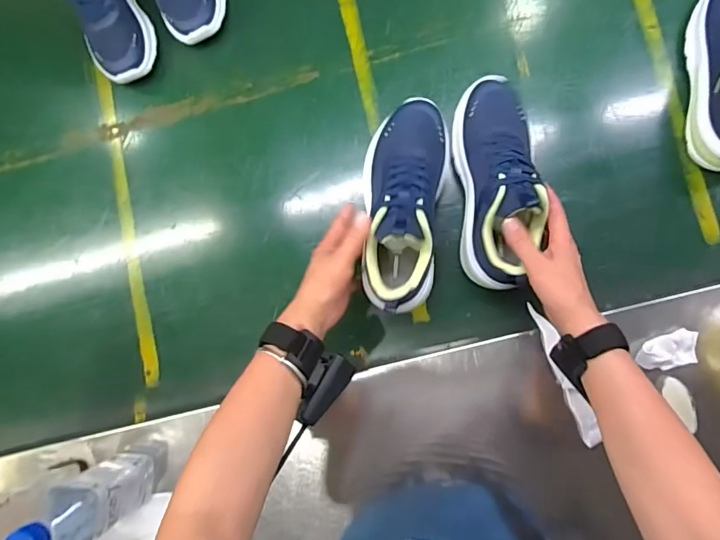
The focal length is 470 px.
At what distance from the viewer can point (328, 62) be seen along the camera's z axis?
1.935 ft

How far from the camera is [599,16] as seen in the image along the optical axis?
540 millimetres

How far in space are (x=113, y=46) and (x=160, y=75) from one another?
0.220 ft

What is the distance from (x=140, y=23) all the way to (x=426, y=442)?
27.84 inches

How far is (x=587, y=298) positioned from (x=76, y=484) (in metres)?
0.543

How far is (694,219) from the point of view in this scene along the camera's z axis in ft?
1.717

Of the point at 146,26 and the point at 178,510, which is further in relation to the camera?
the point at 146,26

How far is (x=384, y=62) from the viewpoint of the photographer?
1.905 feet

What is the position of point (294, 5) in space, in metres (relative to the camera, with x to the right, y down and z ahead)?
(-0.084, -0.342, 0.595)

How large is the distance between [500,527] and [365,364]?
241 millimetres

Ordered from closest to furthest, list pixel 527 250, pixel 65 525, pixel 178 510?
1. pixel 178 510
2. pixel 527 250
3. pixel 65 525

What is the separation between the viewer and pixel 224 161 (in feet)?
2.008

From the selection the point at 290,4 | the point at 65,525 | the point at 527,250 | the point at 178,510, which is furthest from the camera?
the point at 290,4

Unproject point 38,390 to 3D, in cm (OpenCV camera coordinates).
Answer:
(-42.1, 15.6, 65.2)

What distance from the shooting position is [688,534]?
1.027ft

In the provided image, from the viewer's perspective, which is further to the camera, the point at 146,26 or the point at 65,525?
the point at 146,26

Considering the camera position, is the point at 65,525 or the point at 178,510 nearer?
the point at 178,510

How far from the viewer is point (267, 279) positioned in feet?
2.011

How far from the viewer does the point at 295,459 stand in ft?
1.816

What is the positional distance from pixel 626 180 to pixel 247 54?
19.64 inches

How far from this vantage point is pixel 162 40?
0.627 metres

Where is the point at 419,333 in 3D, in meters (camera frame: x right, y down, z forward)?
(0.074, 0.075, 0.575)

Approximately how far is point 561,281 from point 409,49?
347 mm
